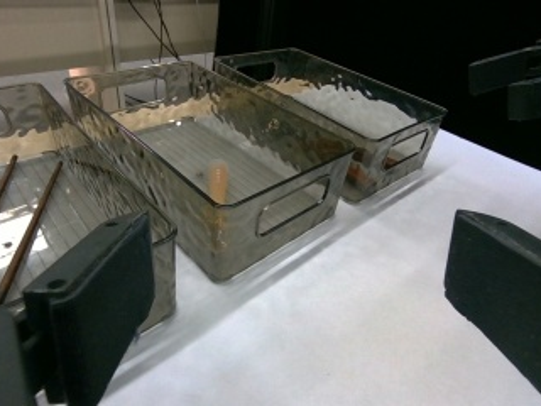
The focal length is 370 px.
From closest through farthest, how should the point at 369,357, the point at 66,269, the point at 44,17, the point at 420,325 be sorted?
the point at 66,269, the point at 369,357, the point at 420,325, the point at 44,17

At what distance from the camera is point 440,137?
21.52 inches

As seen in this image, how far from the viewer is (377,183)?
0.395m

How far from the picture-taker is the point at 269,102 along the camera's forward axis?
15.08 inches

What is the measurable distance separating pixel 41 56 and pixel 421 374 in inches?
58.75

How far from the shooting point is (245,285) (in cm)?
28.5

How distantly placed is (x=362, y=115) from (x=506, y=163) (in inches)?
8.31

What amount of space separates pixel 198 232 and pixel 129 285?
0.616ft

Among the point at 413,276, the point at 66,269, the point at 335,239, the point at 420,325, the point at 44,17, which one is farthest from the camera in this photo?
the point at 44,17

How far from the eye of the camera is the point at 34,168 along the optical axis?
367 millimetres

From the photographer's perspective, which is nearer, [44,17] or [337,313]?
[337,313]

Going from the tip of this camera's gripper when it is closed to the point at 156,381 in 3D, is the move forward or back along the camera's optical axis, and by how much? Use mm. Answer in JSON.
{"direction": "forward", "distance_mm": 106}

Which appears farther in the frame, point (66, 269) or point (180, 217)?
point (180, 217)

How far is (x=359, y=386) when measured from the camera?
0.230 m

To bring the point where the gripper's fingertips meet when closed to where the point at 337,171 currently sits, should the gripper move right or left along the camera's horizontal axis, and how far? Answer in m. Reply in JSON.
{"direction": "right", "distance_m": 0.047}

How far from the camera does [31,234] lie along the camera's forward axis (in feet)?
0.964

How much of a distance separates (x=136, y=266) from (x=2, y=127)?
40.6 centimetres

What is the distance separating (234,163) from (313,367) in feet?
0.812

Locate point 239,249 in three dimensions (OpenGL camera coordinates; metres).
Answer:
(-0.023, -0.034, -0.272)

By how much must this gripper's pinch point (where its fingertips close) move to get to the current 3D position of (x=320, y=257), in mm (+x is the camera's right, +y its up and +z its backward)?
(33, -40, -205)

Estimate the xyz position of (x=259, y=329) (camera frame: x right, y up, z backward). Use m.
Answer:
(-0.008, -0.088, -0.256)

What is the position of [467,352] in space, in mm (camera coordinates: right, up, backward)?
(140, -107, -259)

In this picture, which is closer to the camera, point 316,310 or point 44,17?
point 316,310

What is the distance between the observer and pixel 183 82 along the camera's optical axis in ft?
1.519

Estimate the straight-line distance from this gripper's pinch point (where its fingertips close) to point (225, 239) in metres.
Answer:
0.147

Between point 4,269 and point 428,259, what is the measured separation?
344mm

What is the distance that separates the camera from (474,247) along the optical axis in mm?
83
